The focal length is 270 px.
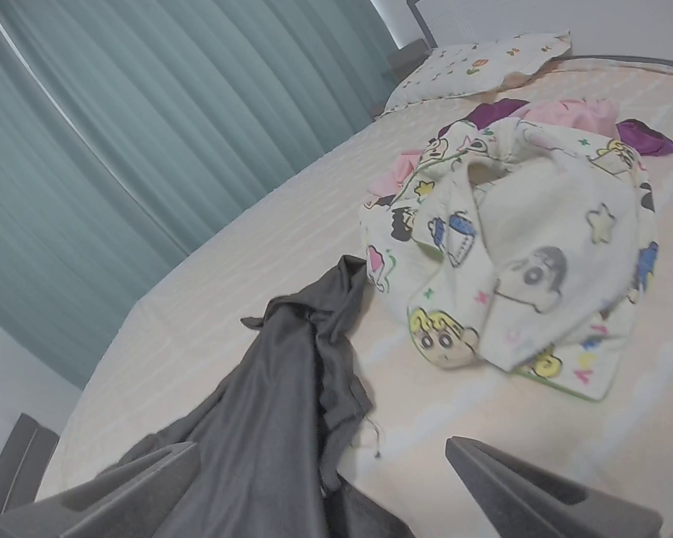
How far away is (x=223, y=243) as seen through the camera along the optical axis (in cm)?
91.3

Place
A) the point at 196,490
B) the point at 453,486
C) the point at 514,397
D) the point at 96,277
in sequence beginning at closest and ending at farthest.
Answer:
the point at 453,486
the point at 514,397
the point at 196,490
the point at 96,277

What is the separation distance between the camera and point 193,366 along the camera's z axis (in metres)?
0.358

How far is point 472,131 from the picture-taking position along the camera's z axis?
234 mm

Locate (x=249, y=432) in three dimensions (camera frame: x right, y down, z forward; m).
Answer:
(-0.078, 0.146, 0.208)

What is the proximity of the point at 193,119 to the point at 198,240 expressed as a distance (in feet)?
2.201

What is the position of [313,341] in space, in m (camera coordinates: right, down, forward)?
(-0.022, 0.069, 0.253)

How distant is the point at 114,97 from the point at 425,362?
1776 mm

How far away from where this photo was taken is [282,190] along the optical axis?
105.4cm

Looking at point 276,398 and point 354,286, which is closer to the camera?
point 276,398

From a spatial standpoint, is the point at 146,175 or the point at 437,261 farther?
the point at 146,175

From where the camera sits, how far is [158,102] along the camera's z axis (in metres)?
1.132

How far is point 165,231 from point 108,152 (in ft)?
1.836

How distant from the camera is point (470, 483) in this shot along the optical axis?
2.60 inches

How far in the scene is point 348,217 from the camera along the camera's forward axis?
0.470 meters

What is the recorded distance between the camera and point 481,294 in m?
0.134

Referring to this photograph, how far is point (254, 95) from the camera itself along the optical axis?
4.194 ft

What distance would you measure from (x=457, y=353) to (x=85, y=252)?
6.510 ft

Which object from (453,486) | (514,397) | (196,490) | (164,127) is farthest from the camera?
(164,127)

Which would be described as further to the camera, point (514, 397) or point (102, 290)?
point (102, 290)

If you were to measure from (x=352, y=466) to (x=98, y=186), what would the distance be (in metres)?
1.794

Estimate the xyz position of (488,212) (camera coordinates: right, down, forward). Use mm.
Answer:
(90, -35, 150)

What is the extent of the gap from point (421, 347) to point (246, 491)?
0.575 ft
